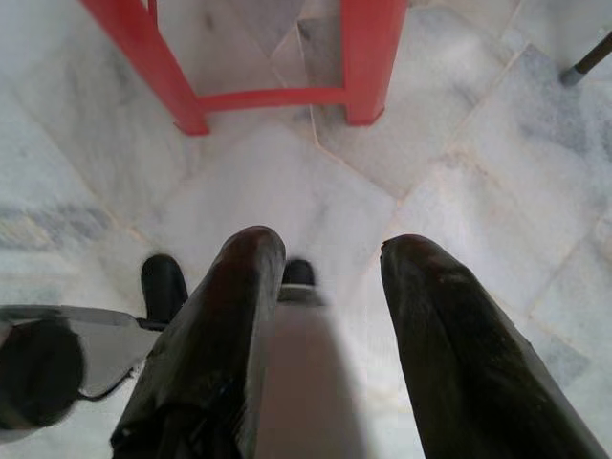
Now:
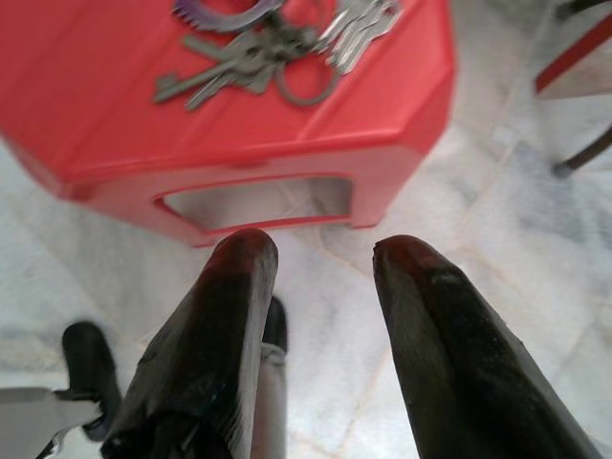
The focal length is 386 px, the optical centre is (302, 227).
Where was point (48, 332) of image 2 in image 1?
[40, 212]
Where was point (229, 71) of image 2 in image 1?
out of view
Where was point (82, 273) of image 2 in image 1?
[76, 155]
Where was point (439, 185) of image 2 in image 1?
[441, 86]
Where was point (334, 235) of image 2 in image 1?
[330, 132]
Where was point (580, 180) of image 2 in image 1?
[587, 88]
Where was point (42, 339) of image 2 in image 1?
[34, 219]
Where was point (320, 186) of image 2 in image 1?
[319, 80]
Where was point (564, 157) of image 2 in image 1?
[573, 62]
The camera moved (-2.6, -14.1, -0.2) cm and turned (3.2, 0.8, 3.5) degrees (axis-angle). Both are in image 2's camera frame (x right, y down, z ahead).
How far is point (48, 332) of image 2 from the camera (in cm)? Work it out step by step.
Same point in image 1: (40, 212)
Lens distortion: small
Without the rotation = (40, 212) rotated by (-3.2, -0.8, -3.5) degrees = (32, 250)
Parallax in y = 250 - 332 = -82 px
Pixels from centre = 250 - 227 = 23 px
Depth = (focal length * move down - pixels from centre * move ahead) / parallax = (386 * (-14.1) - 23 * (-0.2)) / (-82) = (-5442.6 - (-4.6)) / (-82) = -5438 / (-82) = 66.3 cm
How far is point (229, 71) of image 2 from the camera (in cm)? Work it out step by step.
Same point in image 1: out of view, so can't triangulate
Depth ~ 20.8 cm
